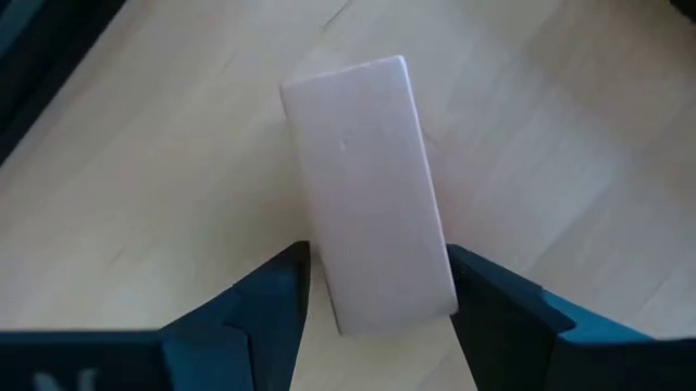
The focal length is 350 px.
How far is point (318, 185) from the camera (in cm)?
7.8
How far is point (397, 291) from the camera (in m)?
0.079
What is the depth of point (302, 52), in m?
0.110
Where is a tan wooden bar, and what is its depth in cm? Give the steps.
Position in the image: (370, 196)
Opposite edges: (341, 70), (402, 327)
Apparent size = √((402 - 341)² + (327 - 70)²) = 264 px
Physical size ≈ 5.9 cm
Distance from the camera = focal length × physical size / apparent size = 350 × 5.9 / 264 = 7.8 cm
